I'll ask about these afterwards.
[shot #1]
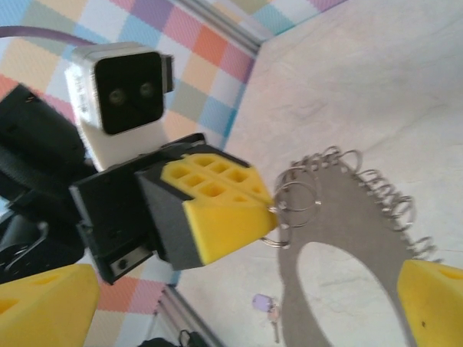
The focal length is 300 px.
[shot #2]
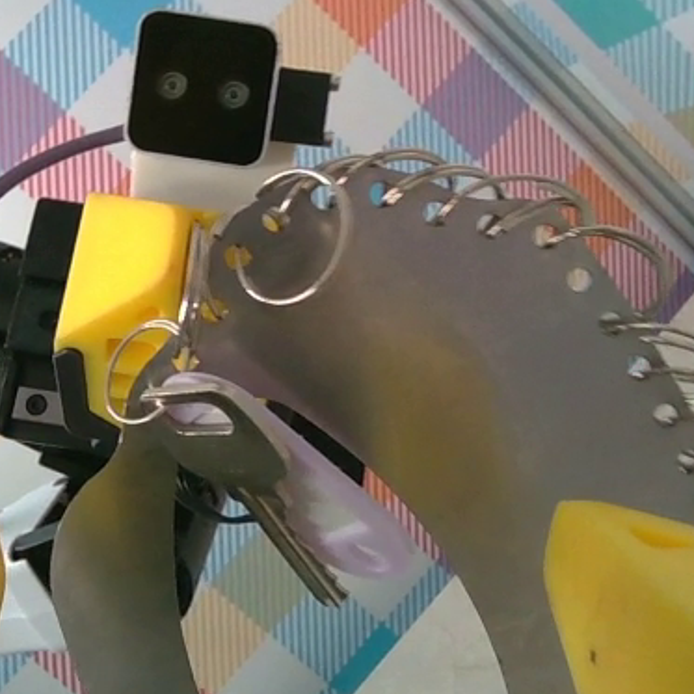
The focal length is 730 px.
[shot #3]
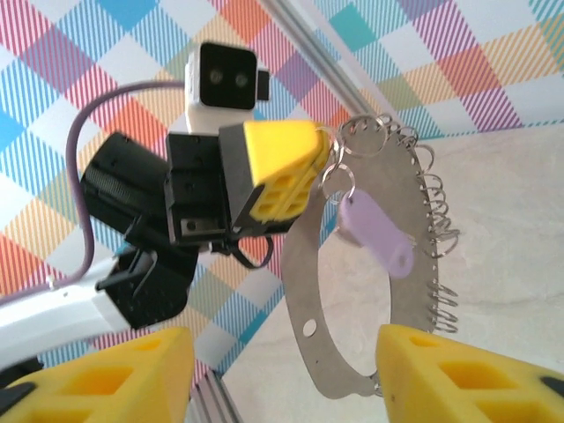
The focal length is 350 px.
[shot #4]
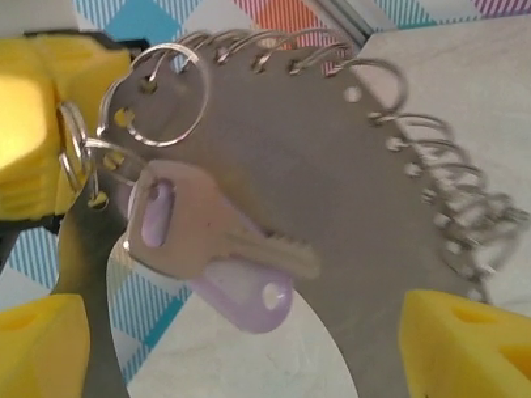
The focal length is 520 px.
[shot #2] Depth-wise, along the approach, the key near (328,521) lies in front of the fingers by 1.7 centimeters.
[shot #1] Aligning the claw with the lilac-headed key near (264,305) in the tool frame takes 3.4 centimeters to the right and 34.9 centimeters down.
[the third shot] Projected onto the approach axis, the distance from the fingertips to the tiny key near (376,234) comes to 7.0 centimeters.
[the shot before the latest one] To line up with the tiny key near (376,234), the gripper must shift right.
